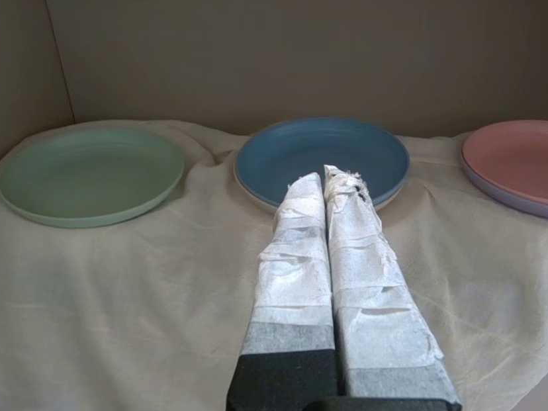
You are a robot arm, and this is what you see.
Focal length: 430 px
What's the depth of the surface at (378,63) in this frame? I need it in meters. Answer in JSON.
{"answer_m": 0.64}
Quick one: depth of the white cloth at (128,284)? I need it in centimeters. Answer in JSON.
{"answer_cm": 43}
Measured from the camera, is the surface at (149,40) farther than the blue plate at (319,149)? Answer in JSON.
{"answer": true}
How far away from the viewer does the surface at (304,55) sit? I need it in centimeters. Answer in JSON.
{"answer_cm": 64}
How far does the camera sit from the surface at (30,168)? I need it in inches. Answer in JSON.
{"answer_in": 20}
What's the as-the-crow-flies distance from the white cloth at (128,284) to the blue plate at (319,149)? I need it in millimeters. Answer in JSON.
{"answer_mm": 282}
